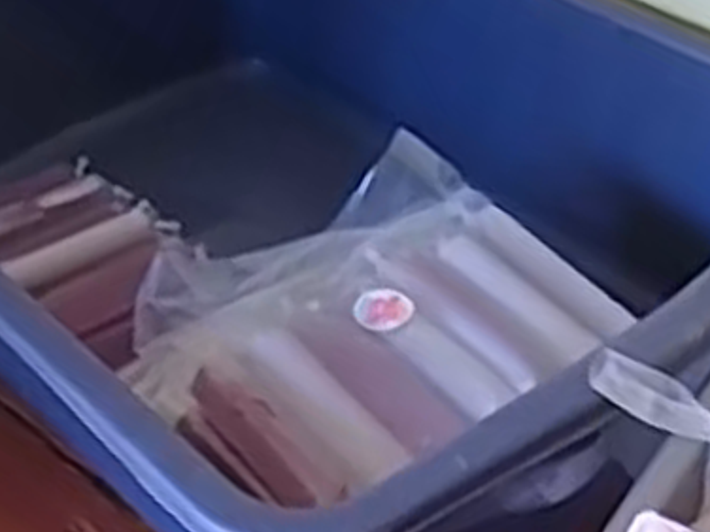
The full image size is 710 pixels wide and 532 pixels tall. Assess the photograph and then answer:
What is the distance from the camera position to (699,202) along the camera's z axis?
72.2 centimetres

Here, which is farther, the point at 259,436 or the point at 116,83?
the point at 116,83

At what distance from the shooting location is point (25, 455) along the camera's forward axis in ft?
2.282

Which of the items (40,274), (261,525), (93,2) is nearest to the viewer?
(261,525)

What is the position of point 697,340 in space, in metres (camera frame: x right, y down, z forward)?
(0.128, 0.028, 0.524)

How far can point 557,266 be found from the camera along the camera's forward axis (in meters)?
0.629

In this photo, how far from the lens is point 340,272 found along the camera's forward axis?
613mm

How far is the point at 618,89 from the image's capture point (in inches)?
28.78

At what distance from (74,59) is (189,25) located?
8.0 centimetres

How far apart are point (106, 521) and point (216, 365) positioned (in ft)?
0.434

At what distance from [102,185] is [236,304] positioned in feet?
0.793

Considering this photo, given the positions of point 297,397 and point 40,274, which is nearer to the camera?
point 297,397

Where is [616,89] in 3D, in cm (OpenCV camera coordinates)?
(13.7, -9.2, 73.2)

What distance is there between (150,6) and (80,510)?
354 mm

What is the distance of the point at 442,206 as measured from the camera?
652 millimetres

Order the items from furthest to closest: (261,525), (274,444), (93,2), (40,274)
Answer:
1. (93,2)
2. (40,274)
3. (274,444)
4. (261,525)

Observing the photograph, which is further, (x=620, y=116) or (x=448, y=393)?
(x=620, y=116)

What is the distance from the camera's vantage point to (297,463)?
0.536m

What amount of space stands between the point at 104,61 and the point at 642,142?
1.122 ft

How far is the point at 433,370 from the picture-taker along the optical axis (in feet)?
1.839

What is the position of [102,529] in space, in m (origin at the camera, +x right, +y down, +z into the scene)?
(-0.119, 0.124, 0.652)

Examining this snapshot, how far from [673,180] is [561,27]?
0.100 meters

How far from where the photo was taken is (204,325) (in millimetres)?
580
